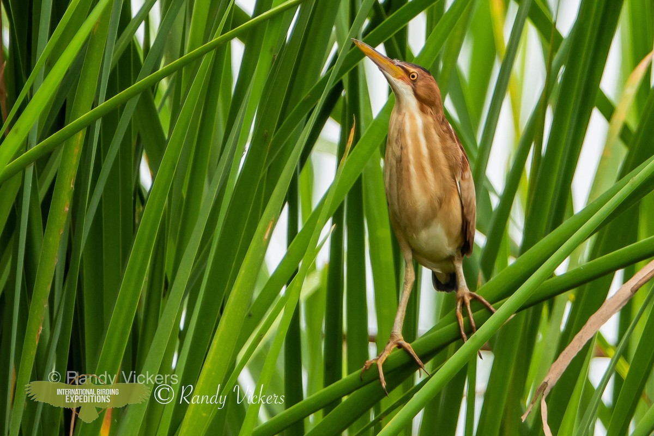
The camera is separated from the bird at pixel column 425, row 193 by 72.6 cm.
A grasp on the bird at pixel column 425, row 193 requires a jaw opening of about 6.5 cm.
